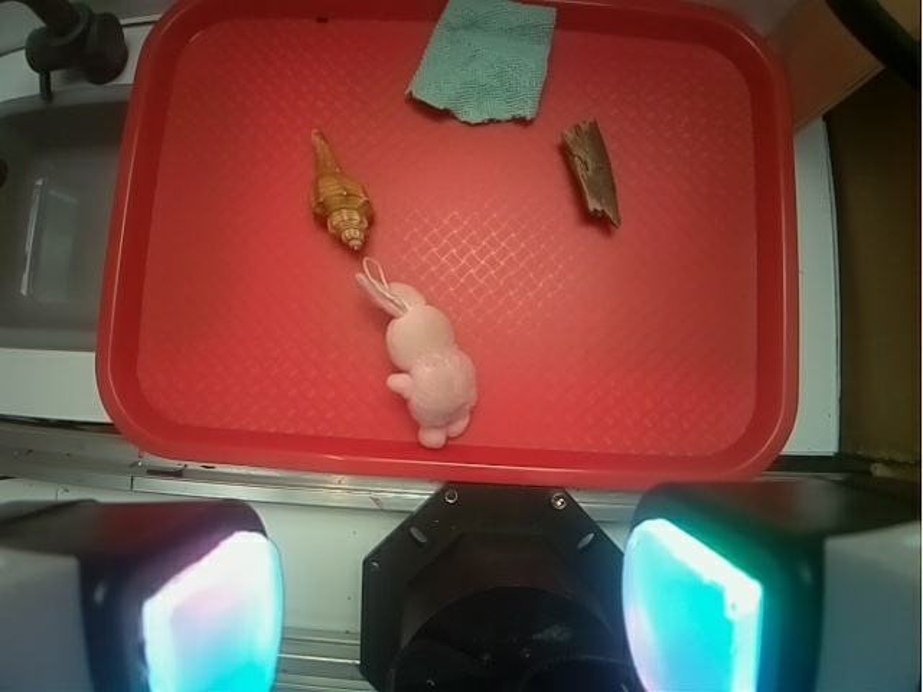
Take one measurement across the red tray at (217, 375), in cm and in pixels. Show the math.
True size: about 40.8 cm
Edges: (108, 244), (795, 244)
Size in the image = 795 - 108 = 687 px
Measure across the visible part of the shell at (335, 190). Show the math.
True size: about 2.8 cm
Edges: (311, 209), (351, 178)
Size in the image = sqrt((351 - 311)^2 + (209 - 178)^2) = 51 px
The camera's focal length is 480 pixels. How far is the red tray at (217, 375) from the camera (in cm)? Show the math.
Depth = focal length * true size / size in the image = 480 * 40.8 / 687 = 28.5 cm
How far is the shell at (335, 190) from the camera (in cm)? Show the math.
Depth = focal length * true size / size in the image = 480 * 2.8 / 51 = 26.4 cm
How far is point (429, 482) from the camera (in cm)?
27.1
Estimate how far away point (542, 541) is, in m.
0.246
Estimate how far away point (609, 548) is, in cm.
25.0
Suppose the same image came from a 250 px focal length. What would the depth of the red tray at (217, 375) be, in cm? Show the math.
Depth = focal length * true size / size in the image = 250 * 40.8 / 687 = 14.8 cm
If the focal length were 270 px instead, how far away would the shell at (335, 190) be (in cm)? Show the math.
Depth = focal length * true size / size in the image = 270 * 2.8 / 51 = 14.8 cm
